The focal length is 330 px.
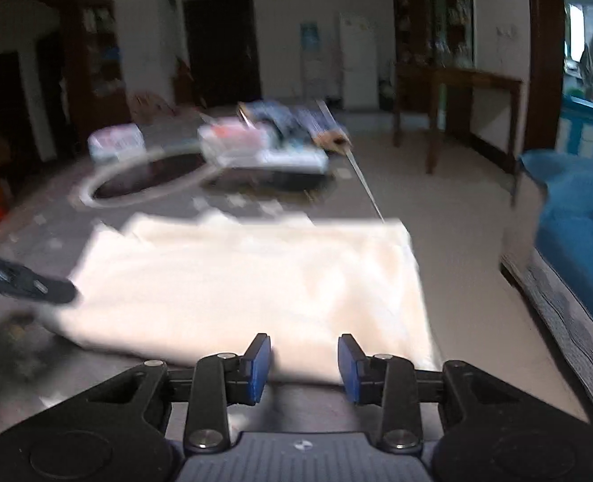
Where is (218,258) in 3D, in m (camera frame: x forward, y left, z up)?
(0.253, 0.061, -0.013)

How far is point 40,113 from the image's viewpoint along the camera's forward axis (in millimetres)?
3451

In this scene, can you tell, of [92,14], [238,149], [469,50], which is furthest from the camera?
[92,14]

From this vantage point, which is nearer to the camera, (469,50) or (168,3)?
(469,50)

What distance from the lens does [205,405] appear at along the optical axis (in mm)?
66

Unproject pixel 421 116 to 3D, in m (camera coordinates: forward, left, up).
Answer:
(3.796, -1.578, 1.606)

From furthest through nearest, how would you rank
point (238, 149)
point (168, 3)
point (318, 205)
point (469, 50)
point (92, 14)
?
1. point (168, 3)
2. point (92, 14)
3. point (469, 50)
4. point (238, 149)
5. point (318, 205)

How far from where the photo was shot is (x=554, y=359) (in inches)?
31.91

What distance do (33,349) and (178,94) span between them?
14.904 feet

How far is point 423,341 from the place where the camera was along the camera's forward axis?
17.0 centimetres

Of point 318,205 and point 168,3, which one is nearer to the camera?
point 318,205

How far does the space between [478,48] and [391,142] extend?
1271 millimetres

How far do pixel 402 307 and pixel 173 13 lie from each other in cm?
511.3

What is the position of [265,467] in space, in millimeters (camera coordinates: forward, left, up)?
(47, 6, -38)

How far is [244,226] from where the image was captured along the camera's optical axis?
0.970 feet

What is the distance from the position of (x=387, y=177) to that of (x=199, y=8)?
3.949m

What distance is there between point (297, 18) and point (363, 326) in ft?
16.479

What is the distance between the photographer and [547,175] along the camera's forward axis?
86.0 centimetres

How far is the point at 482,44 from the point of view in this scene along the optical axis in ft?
7.091

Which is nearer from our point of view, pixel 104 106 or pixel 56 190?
pixel 56 190

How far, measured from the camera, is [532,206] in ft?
3.085

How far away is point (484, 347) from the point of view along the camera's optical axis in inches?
36.47

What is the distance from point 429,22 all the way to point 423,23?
83 mm
